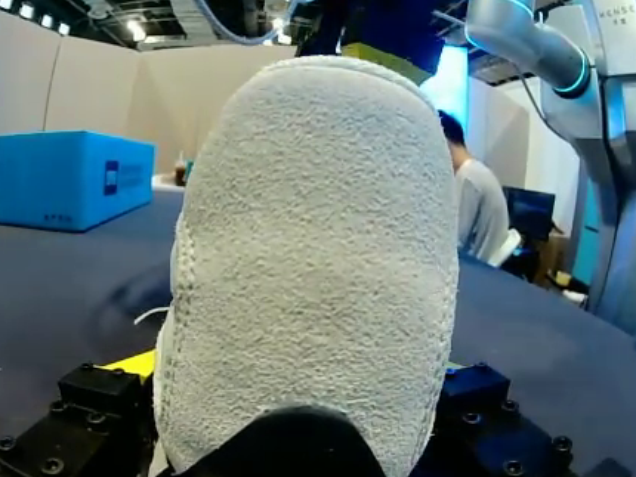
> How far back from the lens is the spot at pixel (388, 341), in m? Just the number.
0.05
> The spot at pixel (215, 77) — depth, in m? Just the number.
2.19
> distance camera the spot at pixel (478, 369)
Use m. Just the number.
0.08
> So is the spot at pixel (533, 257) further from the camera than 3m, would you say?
No
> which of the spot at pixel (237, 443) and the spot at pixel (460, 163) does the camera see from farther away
spot at pixel (460, 163)
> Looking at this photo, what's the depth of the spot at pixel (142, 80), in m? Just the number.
2.17
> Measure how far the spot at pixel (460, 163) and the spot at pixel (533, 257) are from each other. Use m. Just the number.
1.62
